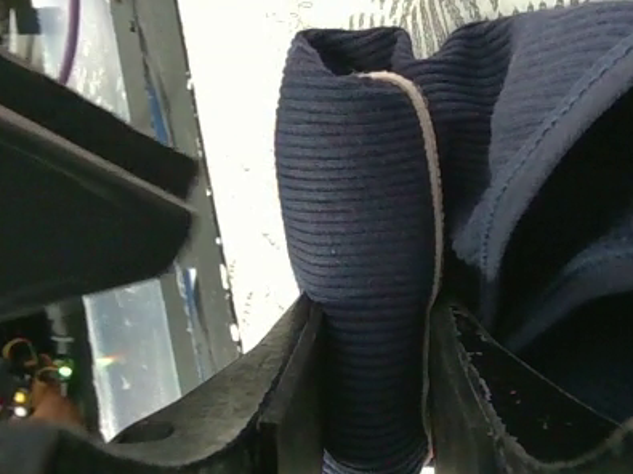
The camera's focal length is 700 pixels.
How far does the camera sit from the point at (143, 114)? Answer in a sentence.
The camera is separated from the point at (143, 114) by 39.2 centimetres.
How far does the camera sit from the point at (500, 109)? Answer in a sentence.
The camera is separated from the point at (500, 109) by 11.4 centimetres.
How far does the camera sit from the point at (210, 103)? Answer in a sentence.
The camera is separated from the point at (210, 103) by 29.7 centimetres.
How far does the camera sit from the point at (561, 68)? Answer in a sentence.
The camera is separated from the point at (561, 68) by 9.8 centimetres.
